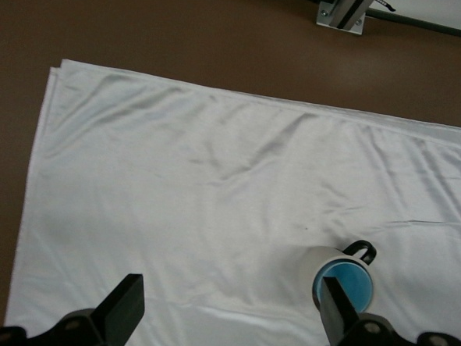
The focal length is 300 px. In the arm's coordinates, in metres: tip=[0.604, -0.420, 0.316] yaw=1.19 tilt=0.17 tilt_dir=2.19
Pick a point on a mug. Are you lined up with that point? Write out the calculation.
Mug: at (323, 262)
Going straight down, the gripper lands at: (227, 226)
Gap right in the picture ≈ 0.130 m
Gap up in the picture ≈ -0.045 m
Picture right, in the arm's axes = (cos(yaw), sin(yaw)) = (cos(1.19), sin(1.19)) = (0.372, 0.928)
Picture up, in the arm's axes = (-sin(yaw), cos(yaw)) = (-0.928, 0.372)
Move = gap right · picture right + gap up · picture up = 0.130 · (0.372, 0.928) + (-0.045) · (-0.928, 0.372) = (0.090, 0.104) m
Goal = tip + move = (0.604, -0.420) + (0.090, 0.104) = (0.694, -0.316) m
Distance to move = √(0.090² + 0.104²) = 0.138 m
Lined up (within 0.02 m)? 0.138 ≥ 0.02, so no
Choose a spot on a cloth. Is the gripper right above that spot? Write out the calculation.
Cloth: at (198, 188)
Going straight down, the gripper lands at: (227, 226)
Gap right in the picture ≈ -0.046 m
Gap up in the picture ≈ 0.061 m
Picture right, in the arm's axes = (cos(yaw), sin(yaw)) = (cos(1.19), sin(1.19)) = (0.372, 0.928)
Picture up, in the arm's axes = (-sin(yaw), cos(yaw)) = (-0.928, 0.372)
Move = gap right · picture right + gap up · picture up = -0.046 · (0.372, 0.928) + 0.061 · (-0.928, 0.372) = (-0.074, -0.020) m
Goal = tip + move = (0.604, -0.420) + (-0.074, -0.020) = (0.530, -0.440) m
Distance to move = √((-0.074)² + (-0.020)²) = 0.077 m
Lined up (within 0.02 m)? 0.077 ≥ 0.02, so no
